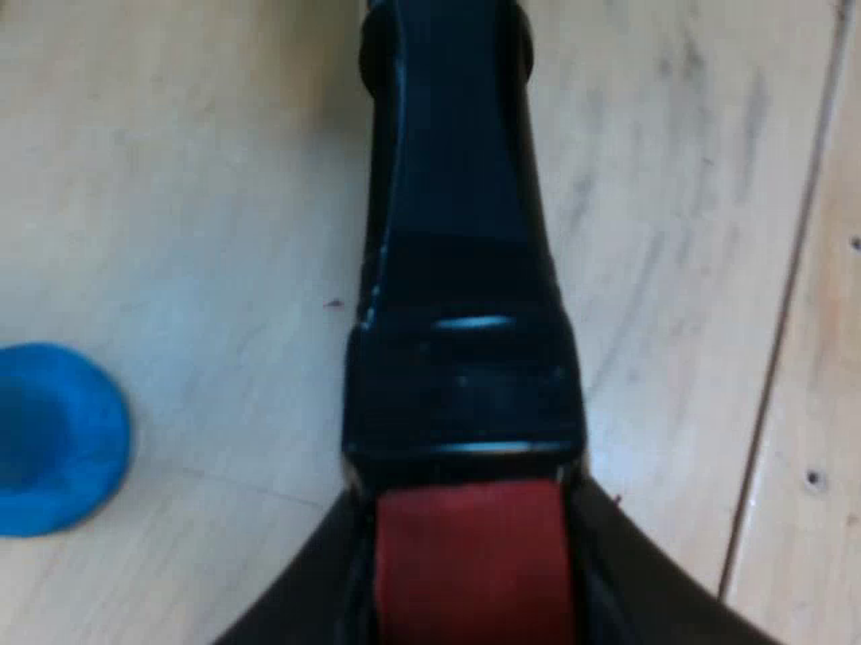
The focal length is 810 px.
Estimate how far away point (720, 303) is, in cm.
23.6
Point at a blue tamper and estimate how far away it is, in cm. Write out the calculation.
Position in the image: (54, 437)
Edge pixels: (66, 348), (66, 528)
Apparent size = 528 - 348 = 180 px
Physical size: about 4.6 cm
Distance from the camera = focal length * physical size / apparent size = 810 * 4.6 / 180 = 20.7 cm
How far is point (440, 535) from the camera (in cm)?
8.6
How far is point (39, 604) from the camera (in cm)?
21.2
